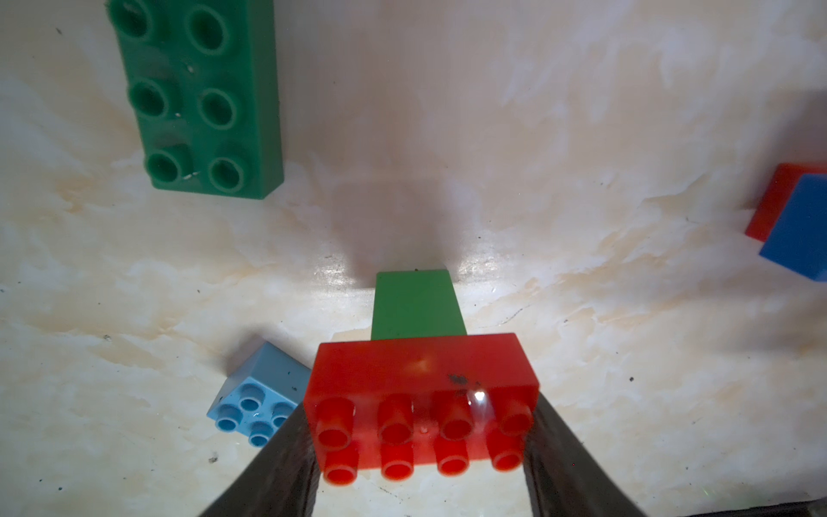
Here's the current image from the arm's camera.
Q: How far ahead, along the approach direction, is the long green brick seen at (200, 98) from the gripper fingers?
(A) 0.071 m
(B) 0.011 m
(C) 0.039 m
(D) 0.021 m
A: D
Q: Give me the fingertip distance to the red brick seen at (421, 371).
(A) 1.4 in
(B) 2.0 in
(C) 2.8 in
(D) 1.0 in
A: A
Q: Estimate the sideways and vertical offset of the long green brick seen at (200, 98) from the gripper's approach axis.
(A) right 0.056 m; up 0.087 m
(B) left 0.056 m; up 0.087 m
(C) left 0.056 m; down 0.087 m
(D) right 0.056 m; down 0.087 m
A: B
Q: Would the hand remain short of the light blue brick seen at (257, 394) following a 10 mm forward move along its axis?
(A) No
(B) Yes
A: B
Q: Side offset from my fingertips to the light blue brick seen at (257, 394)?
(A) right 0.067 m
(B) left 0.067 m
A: B
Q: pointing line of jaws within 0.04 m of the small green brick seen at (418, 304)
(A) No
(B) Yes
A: B
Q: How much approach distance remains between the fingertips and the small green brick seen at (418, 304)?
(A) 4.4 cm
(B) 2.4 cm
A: B
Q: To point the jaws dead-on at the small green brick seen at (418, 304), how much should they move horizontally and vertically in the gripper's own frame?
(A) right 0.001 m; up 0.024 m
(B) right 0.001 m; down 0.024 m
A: A
